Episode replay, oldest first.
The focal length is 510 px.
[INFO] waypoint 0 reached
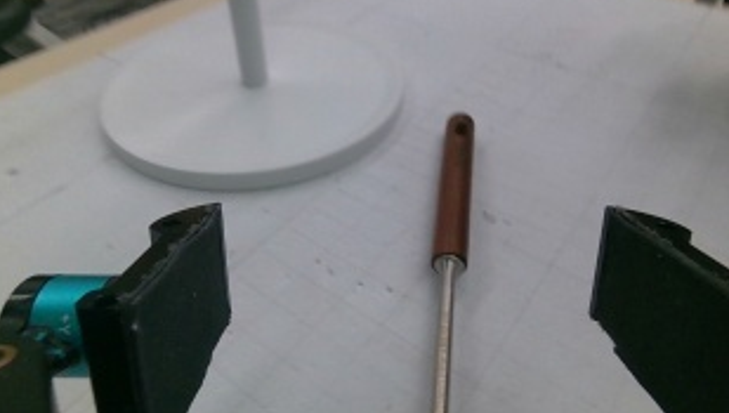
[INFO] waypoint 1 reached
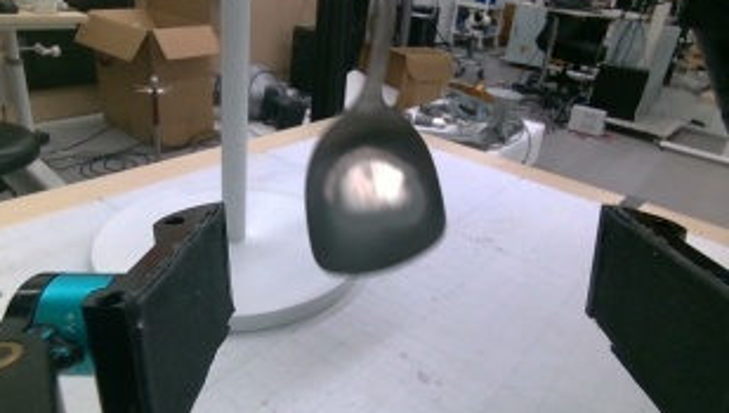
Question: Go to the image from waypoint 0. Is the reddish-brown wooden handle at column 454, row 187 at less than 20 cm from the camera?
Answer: no

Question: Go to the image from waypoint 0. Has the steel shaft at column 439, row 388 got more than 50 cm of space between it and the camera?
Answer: no

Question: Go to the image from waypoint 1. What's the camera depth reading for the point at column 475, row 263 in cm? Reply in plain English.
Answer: The point at column 475, row 263 appears at a camera distance of 44.0 cm.

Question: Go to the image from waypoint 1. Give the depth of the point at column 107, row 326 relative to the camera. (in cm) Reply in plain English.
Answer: The point at column 107, row 326 sits 6.7 cm from the camera.

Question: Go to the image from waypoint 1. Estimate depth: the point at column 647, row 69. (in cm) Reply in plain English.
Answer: The depth of the point at column 647, row 69 is 347.2 cm.

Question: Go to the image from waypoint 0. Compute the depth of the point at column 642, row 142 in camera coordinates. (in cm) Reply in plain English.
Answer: Seen from the camera, the point at column 642, row 142 lies at a depth of 32.9 cm.

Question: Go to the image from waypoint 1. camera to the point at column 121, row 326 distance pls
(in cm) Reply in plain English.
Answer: Looking through the camera, the point at column 121, row 326 is about 6.7 cm away.

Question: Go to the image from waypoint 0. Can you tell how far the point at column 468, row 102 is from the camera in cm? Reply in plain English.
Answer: The estimated depth of the point at column 468, row 102 from the camera is 36.4 cm.

